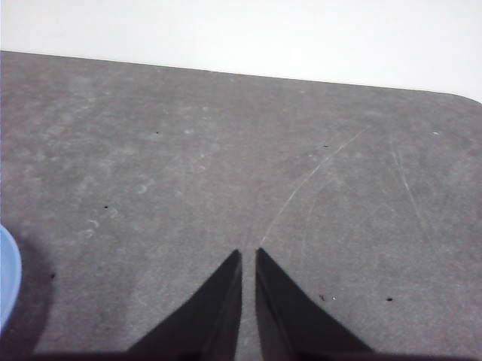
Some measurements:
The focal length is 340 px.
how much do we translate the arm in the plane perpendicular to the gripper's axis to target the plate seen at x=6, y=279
Aligning the claw with the plate seen at x=6, y=279 in the gripper frame takes 159 millimeters to the left and 70 millimeters down.
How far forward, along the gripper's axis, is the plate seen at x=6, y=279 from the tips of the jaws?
Depth-wise, along the approach, the plate seen at x=6, y=279 lies in front of the fingers by 81 millimeters.
